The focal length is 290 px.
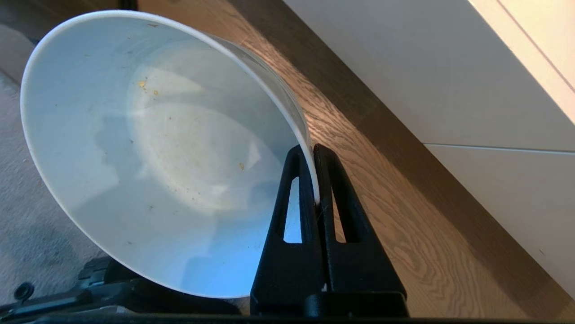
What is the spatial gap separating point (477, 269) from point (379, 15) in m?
0.708

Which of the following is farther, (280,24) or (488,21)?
(280,24)

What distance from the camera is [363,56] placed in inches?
18.25

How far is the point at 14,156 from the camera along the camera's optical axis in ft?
1.957

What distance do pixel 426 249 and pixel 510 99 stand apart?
0.517 metres

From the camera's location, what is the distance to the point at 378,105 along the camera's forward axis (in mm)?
663

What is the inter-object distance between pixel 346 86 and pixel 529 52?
41.2 centimetres

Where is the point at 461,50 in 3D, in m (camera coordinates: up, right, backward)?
(0.115, 0.179, -0.295)

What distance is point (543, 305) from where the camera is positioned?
0.774 m

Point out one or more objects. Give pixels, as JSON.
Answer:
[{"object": "dish", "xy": [148, 152]}]

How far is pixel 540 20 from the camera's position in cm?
25.3

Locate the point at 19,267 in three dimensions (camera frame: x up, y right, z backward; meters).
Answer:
(-0.224, -0.570, -0.612)

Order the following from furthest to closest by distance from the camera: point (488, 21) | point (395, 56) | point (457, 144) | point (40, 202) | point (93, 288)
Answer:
1. point (40, 202)
2. point (93, 288)
3. point (457, 144)
4. point (395, 56)
5. point (488, 21)

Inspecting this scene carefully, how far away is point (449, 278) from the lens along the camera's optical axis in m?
0.732

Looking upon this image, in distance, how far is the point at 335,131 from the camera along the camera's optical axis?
2.163 ft

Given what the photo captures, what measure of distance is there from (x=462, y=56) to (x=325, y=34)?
259 mm

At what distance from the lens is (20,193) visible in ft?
1.975

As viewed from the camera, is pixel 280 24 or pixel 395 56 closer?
pixel 395 56
